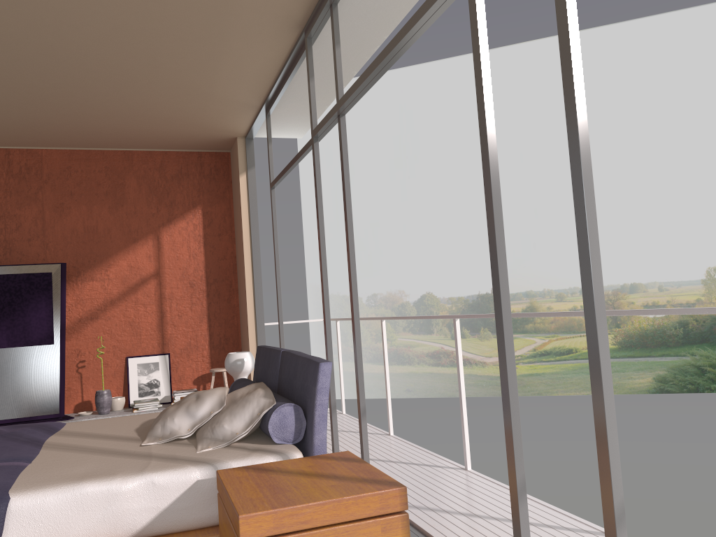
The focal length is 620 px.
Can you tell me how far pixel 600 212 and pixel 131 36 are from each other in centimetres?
1975

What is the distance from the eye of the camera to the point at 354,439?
523 cm

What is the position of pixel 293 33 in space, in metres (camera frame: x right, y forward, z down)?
(-0.46, 4.42, -1.68)

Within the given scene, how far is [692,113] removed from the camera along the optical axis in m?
20.5

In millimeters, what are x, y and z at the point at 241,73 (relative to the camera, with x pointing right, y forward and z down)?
(-956, 5092, -1599)

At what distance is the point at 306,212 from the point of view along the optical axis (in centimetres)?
2528

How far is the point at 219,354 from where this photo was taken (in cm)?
717

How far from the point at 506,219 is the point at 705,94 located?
750 cm

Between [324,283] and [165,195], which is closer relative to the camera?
[324,283]

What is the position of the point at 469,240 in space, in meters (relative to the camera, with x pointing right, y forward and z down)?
(4.12, 22.91, -1.05)

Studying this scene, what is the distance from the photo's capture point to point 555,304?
21.8 meters

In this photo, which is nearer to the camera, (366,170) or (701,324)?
(701,324)

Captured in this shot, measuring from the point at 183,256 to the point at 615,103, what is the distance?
18701 mm

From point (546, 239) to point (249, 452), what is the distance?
67.5ft

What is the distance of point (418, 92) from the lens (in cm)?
2380

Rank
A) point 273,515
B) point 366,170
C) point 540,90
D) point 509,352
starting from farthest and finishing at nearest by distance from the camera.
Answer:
point 366,170 > point 540,90 > point 509,352 > point 273,515

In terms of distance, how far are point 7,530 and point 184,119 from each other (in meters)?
4.56

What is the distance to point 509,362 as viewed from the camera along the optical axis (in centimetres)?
212

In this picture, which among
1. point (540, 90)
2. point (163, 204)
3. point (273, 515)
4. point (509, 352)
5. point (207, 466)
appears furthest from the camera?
point (540, 90)

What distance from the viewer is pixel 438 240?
2331cm

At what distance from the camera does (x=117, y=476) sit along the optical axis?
98.0 inches

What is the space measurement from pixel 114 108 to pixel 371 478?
4.71 m

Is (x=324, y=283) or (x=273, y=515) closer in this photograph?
(x=273, y=515)
